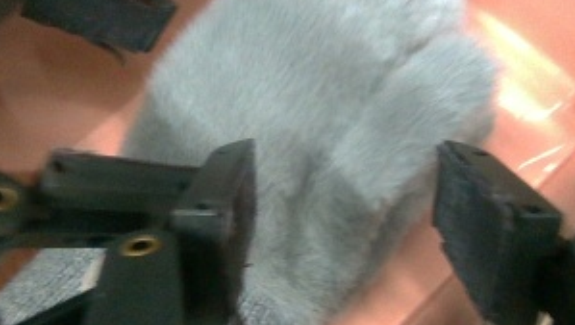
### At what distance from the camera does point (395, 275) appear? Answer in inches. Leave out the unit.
6.8

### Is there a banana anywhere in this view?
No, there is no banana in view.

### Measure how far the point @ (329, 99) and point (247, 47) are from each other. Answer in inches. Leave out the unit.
1.2

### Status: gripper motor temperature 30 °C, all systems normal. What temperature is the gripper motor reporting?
The gripper motor is reporting 30 °C.

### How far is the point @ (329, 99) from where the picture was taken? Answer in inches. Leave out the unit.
4.8

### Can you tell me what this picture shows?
It is a blurry close-up of a soft, fuzzy item on a shiny orange-toned surface, with dark gripper parts around it.

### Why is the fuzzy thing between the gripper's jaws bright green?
It isn't bright green; the fuzzy thing is grey.

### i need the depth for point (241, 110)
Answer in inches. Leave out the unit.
4.7

